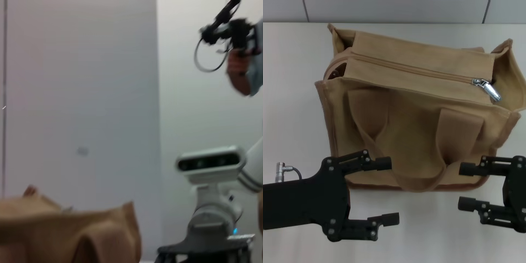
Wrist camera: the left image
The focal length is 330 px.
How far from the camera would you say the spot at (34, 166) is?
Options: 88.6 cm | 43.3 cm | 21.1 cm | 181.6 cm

88.6 cm

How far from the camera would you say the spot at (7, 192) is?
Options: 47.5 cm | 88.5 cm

88.5 cm

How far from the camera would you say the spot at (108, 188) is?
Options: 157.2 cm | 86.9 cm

86.9 cm

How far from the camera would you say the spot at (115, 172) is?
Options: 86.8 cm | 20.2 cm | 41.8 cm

86.8 cm

